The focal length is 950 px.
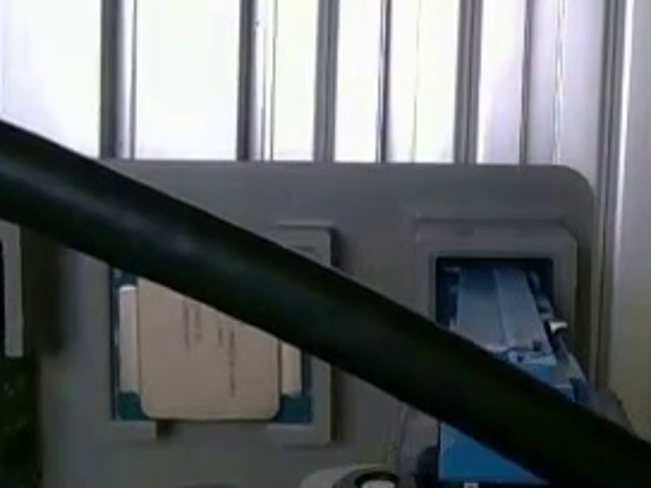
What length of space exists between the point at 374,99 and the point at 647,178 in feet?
0.262

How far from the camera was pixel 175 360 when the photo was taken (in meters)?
0.259

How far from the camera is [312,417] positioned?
0.860 feet

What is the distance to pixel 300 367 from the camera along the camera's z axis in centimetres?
25.7

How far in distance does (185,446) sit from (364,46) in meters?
0.124

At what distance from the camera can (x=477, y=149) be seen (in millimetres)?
262

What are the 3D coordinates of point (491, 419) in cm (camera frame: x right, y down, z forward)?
(1.3, 1.4, 7.5)

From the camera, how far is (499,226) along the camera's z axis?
24.8cm

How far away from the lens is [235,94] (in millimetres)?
268

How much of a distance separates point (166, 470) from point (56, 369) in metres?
0.042

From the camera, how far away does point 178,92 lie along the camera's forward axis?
271mm

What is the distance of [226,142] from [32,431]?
0.098 metres

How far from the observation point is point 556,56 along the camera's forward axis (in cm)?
25.7

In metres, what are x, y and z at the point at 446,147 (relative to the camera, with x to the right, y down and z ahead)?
(0.034, -0.027, 0.262)

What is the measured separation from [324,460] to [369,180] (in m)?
0.080

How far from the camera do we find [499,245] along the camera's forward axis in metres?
0.221

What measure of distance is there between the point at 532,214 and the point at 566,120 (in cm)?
2.8

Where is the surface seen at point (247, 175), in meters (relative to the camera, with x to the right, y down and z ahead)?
(-0.021, -0.019, 0.265)
